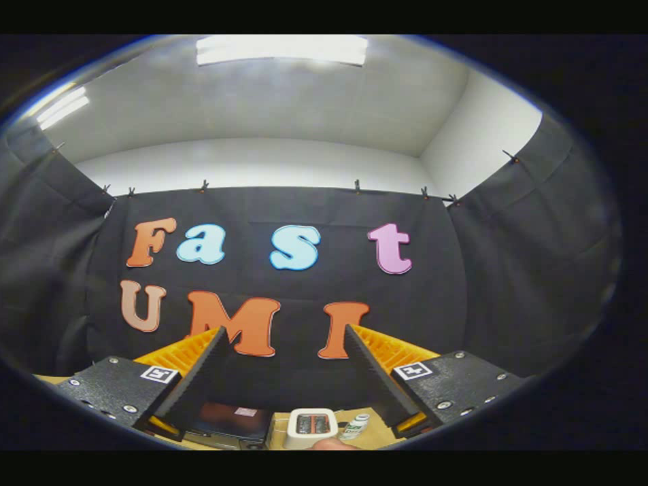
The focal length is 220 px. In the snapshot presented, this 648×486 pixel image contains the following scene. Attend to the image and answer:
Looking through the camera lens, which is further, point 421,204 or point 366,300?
point 421,204

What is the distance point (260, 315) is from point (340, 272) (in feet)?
1.080

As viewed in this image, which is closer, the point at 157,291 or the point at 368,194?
the point at 157,291

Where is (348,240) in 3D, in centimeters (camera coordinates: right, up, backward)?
(9.5, 0.9, -85.8)

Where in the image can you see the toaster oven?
(229, 421)

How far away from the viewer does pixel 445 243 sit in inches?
35.91

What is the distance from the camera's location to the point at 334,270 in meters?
0.797

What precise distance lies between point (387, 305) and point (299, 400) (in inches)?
19.59

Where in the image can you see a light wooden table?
(372, 436)

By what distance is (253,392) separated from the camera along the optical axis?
56.6cm

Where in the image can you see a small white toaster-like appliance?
(311, 426)

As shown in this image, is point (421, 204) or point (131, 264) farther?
point (421, 204)

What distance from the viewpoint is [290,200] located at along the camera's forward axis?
3.003 ft

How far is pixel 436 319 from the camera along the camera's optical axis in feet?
2.483

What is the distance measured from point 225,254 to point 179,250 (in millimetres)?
213

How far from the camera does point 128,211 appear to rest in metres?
0.830

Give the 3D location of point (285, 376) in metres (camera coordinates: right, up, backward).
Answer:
(-0.108, -0.506, -0.607)

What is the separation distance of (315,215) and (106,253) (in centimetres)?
105.0

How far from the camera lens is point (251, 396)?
0.558 meters

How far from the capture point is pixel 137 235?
0.776 metres
